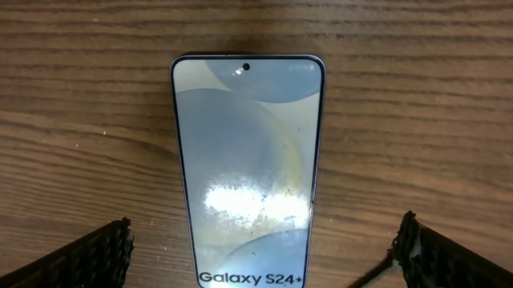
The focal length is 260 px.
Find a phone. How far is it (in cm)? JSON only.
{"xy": [248, 96], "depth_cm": 12.7}
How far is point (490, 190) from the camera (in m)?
0.157
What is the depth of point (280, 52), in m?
0.129
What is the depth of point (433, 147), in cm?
14.7
